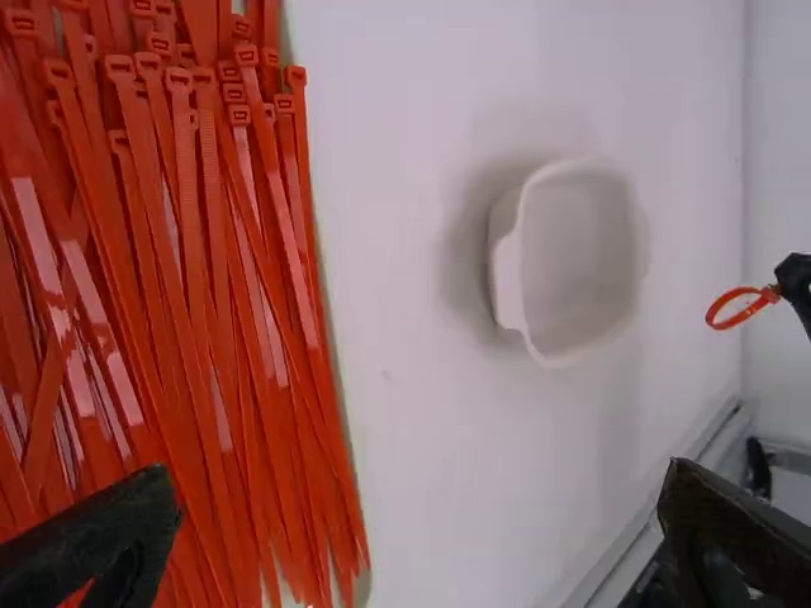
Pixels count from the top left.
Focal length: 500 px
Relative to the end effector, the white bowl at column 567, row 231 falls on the right.
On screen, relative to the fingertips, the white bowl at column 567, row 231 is higher.
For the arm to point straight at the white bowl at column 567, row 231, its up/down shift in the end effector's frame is 5 centimeters down.
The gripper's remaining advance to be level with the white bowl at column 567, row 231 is 34 centimeters.
